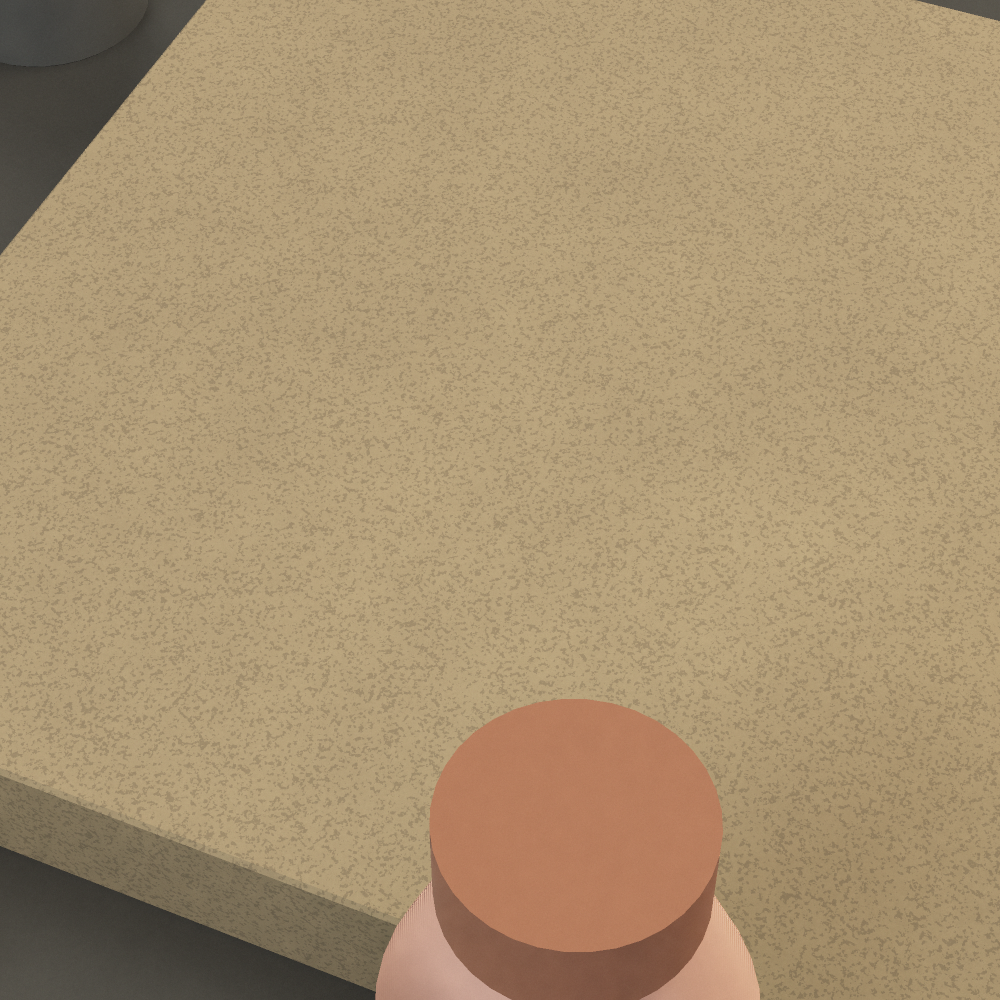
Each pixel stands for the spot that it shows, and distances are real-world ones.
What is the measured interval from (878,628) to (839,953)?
0.06 metres

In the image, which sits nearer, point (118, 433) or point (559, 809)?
point (559, 809)

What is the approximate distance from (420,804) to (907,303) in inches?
5.61

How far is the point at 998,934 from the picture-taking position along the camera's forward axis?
0.33 meters

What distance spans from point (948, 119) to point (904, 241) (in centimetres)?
3.8

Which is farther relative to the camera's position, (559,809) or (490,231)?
(490,231)

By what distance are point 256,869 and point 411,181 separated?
0.517 ft

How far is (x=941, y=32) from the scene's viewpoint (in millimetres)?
470

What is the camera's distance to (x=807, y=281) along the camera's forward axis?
0.42 metres

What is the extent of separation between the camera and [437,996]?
0.783 feet

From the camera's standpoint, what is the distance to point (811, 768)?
0.35 m

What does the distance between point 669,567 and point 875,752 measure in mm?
49

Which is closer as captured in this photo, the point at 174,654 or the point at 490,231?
the point at 174,654

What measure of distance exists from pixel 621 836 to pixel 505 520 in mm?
164

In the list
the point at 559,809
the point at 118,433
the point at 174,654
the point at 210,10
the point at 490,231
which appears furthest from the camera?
the point at 210,10

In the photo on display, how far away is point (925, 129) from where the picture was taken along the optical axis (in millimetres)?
450

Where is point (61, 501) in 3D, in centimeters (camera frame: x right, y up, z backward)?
(-7.7, 0.0, -38.8)

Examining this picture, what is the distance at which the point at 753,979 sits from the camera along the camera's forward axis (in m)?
0.26

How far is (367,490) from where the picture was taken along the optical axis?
38.9 centimetres

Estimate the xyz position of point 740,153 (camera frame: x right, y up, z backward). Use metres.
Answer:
(0.049, 0.070, -0.446)

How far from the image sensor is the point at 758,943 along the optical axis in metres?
0.33

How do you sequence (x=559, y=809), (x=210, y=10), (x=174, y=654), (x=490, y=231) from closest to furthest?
1. (x=559, y=809)
2. (x=174, y=654)
3. (x=490, y=231)
4. (x=210, y=10)

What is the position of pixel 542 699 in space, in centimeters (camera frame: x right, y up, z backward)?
(0.7, -3.3, -36.1)
